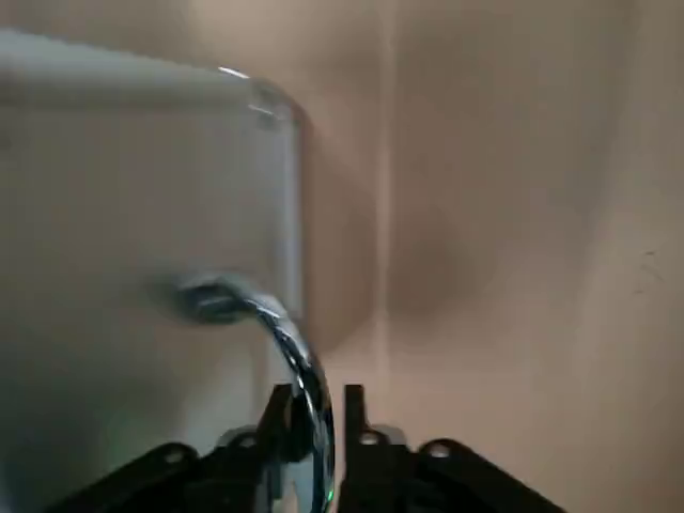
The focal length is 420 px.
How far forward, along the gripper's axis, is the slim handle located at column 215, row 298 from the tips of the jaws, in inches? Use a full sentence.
Ignoring sideways offset, the slim handle located at column 215, row 298 is ahead of the fingertips along the gripper's pointing direction by 3.7 inches.
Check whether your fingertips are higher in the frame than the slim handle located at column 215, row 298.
No.
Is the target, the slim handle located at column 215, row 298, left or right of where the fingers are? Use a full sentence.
To line up with the slim handle located at column 215, row 298, the gripper must shift left.
